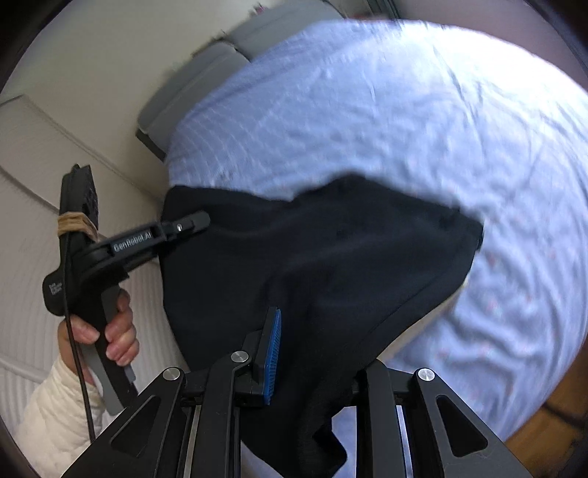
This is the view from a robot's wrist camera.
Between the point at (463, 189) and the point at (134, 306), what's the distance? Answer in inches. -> 53.1in
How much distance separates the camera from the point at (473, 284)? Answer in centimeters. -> 24.3cm
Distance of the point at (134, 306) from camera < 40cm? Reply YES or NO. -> NO
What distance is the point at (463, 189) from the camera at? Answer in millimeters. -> 287mm
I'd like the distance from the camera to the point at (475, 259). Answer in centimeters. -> 25.3cm
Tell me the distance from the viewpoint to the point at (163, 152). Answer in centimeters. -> 131.8cm
